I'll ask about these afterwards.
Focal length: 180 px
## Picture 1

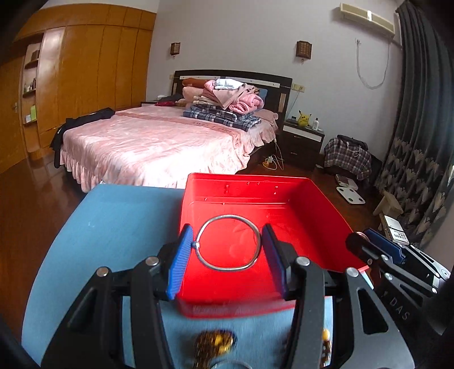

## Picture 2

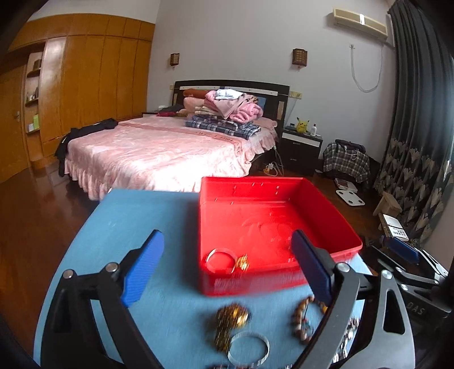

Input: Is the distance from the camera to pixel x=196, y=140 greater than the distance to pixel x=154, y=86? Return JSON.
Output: {"value": false}
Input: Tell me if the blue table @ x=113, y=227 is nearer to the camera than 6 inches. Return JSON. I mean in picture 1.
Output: {"value": false}
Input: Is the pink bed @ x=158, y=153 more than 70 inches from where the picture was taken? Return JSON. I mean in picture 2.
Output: {"value": false}
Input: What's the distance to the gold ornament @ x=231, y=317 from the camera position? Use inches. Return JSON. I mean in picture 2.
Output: {"value_in": 6.1}
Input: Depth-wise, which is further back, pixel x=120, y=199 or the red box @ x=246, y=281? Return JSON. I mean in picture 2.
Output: {"value": "pixel x=120, y=199"}
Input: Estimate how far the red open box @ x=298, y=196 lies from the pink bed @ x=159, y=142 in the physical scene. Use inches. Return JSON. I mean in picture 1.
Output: {"value_in": 26.2}
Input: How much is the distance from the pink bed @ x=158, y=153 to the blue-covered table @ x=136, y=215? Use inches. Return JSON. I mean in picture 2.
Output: {"value_in": 20.7}
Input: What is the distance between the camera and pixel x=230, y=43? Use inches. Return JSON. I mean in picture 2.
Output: {"value_in": 78.4}
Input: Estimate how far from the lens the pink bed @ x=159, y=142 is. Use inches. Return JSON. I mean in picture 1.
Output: {"value_in": 29.9}
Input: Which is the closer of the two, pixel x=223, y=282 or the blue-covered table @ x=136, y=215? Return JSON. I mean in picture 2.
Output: {"value": "pixel x=223, y=282"}
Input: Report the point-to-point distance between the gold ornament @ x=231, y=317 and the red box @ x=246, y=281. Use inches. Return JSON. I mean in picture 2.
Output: {"value_in": 1.9}
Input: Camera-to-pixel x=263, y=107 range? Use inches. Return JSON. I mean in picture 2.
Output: {"value_in": 82.9}
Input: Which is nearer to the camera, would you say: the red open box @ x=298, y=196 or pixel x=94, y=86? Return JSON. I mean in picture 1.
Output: {"value": "red open box @ x=298, y=196"}
